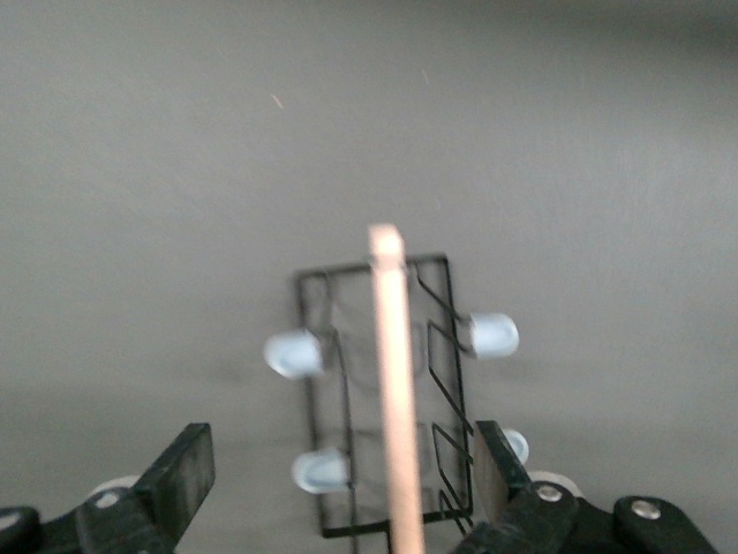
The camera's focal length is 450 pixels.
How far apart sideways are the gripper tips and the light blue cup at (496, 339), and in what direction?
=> Right: 12.0 centimeters
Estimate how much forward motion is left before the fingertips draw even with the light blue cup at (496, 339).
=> 23.3 centimeters
